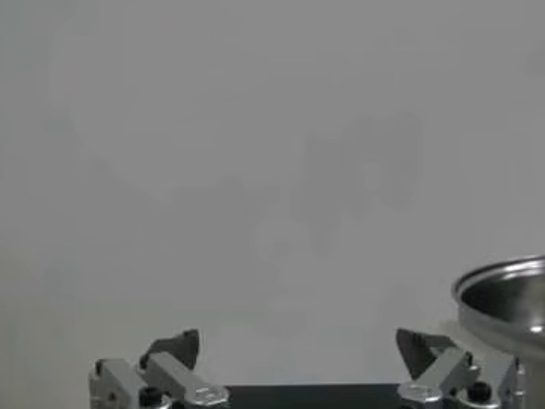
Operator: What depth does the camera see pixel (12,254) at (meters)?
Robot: 0.627 m
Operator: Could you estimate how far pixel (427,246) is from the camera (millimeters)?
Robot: 641 mm
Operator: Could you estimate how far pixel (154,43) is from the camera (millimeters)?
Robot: 608 mm
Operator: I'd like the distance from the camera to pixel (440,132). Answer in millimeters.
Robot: 628 mm
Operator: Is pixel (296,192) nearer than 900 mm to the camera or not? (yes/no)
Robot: Yes
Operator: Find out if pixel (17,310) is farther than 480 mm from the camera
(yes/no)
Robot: Yes
